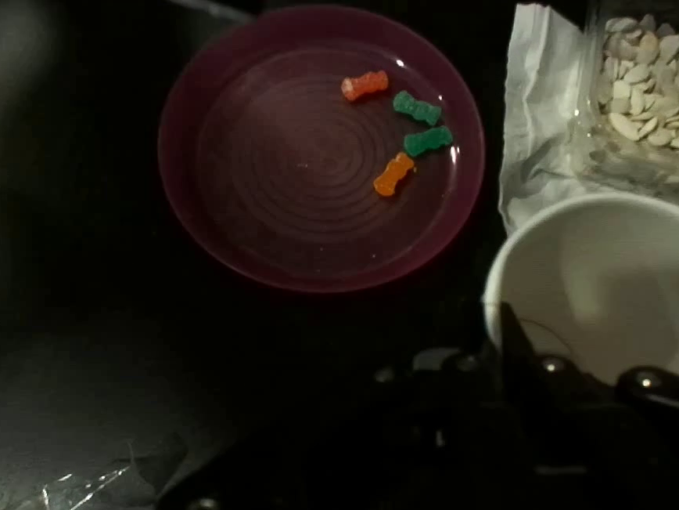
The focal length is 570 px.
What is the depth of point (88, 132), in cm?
34.0
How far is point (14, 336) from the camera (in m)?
0.303
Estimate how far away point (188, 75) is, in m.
0.331
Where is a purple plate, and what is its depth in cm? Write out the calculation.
Position in the image: (292, 226)
Edge pixels: (158, 155), (485, 143)
Apparent size = sqrt((485 - 158)^2 + (155 - 143)^2) = 327 px
Actual size ≈ 18.7 cm
Distance from the camera = focal length * actual size / apparent size = 570 * 18.7 / 327 = 32.6 cm
